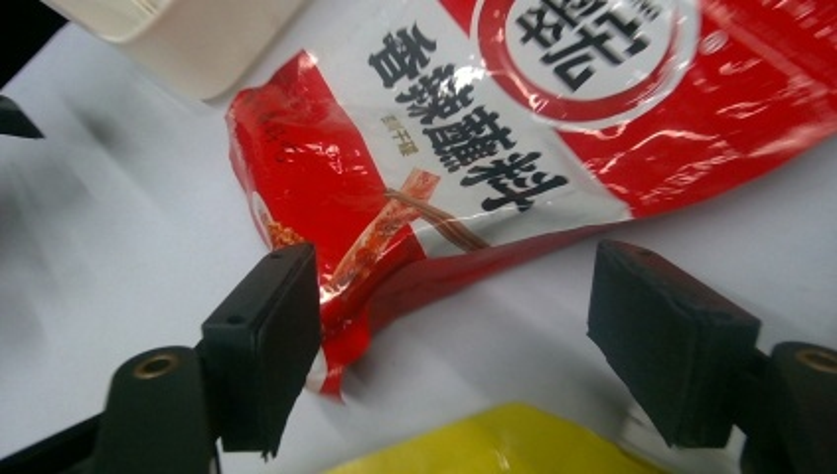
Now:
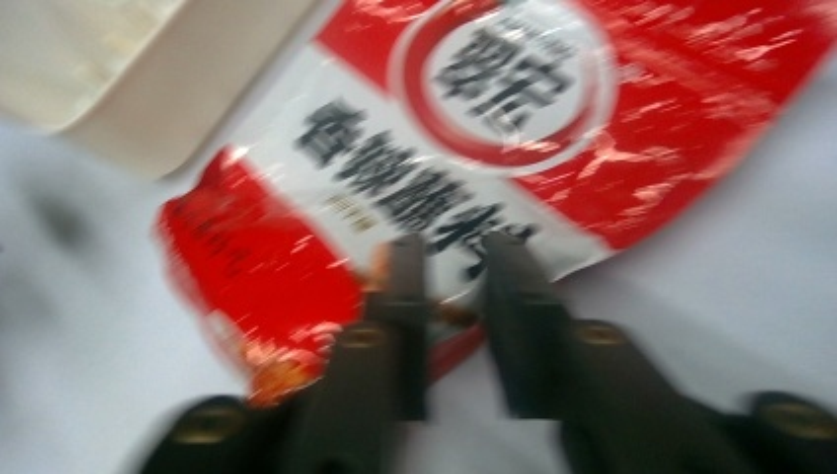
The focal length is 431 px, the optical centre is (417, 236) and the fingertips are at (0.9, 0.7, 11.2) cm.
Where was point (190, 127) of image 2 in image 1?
[241, 48]
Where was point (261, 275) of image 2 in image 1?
[304, 169]
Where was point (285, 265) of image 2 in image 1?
[328, 166]
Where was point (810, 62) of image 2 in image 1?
out of view
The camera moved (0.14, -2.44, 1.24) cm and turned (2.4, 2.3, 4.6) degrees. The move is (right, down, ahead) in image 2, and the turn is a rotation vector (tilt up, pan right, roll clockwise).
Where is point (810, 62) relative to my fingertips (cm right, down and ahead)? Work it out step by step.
In image 1: out of view, so can't triangulate
Estimated depth ≈ 9.8 cm
Right of the camera = (x - centre x) * depth / focal length = (810 - 417) * 9.8 / 431 = 8.9 cm
Down from the camera = (y - centre y) * depth / focal length = (62 - 236) * 9.8 / 431 = -4.0 cm
From the fingertips = (right, down, depth) - fingertips = (8.9, -4.0, 9.8) - (0.9, 0.7, 11.2) = (8.0, -4.7, -1.4) cm
Would the fingertips close on that exact spot? no
